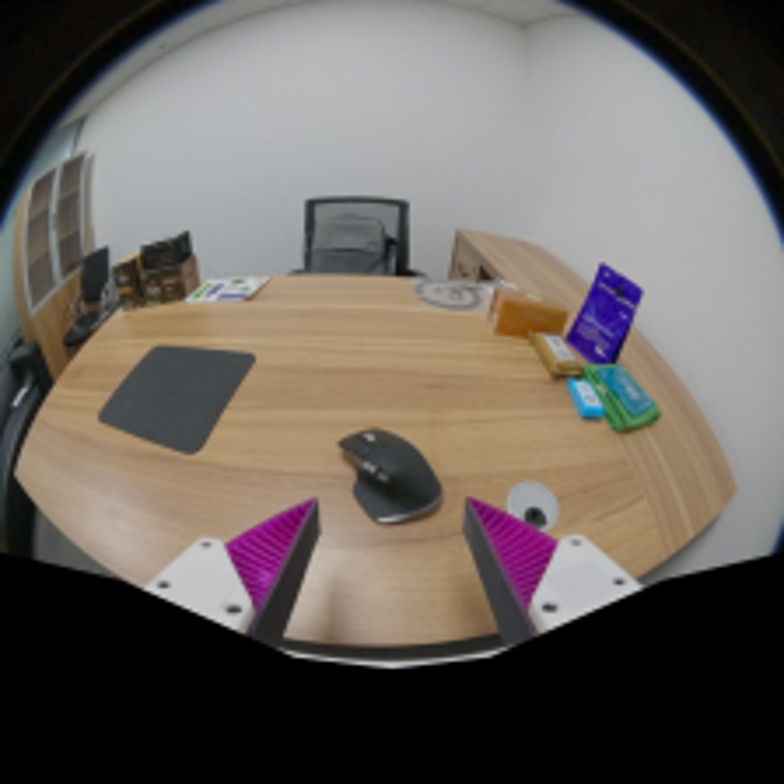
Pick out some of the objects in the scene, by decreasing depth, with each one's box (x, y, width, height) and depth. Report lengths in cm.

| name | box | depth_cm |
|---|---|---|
| black office chair | [301, 196, 119, 80] | 102.5 |
| orange cardboard box | [490, 290, 80, 46] | 54.4 |
| purple package | [567, 262, 77, 102] | 50.0 |
| brown snack packet | [532, 332, 52, 46] | 48.2 |
| small blue packet | [595, 364, 59, 52] | 44.5 |
| small blue packet | [567, 378, 39, 42] | 42.1 |
| green wipes packet | [584, 364, 78, 66] | 39.5 |
| black mouse pad | [98, 346, 158, 109] | 37.4 |
| round desk grommet | [508, 483, 52, 49] | 30.4 |
| black computer mouse | [340, 427, 101, 98] | 28.0 |

